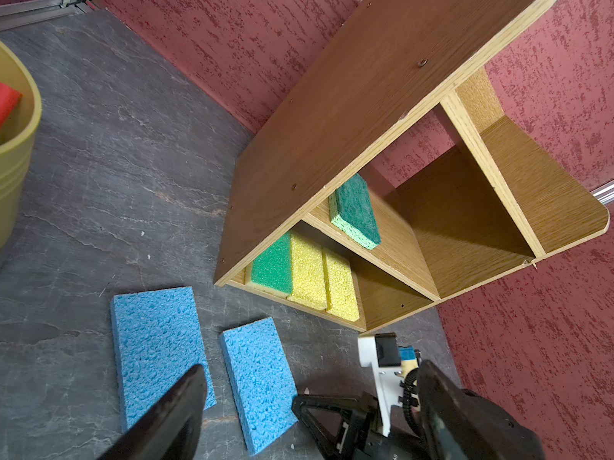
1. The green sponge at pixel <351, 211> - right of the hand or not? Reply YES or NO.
YES.
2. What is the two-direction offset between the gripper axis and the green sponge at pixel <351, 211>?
1.9 in right, 1.2 in down.
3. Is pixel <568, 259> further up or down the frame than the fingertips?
Up.
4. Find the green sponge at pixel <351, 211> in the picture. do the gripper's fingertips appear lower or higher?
Lower.
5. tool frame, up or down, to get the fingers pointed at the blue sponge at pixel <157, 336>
Down.
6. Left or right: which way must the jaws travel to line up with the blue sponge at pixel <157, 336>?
Left.
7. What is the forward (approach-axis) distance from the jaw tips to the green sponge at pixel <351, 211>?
8.4 in.
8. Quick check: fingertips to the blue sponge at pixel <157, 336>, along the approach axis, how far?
4.9 in.
